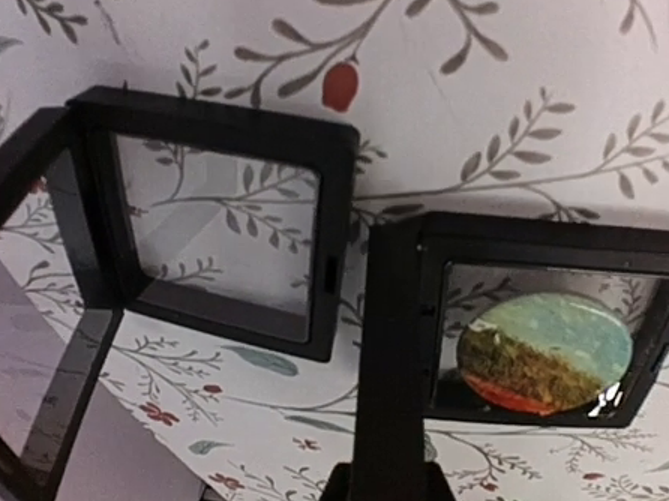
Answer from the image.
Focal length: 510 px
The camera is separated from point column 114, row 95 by 109 millimetres.
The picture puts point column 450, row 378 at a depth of 123 millimetres.
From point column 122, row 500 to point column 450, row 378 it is 252 millimetres.
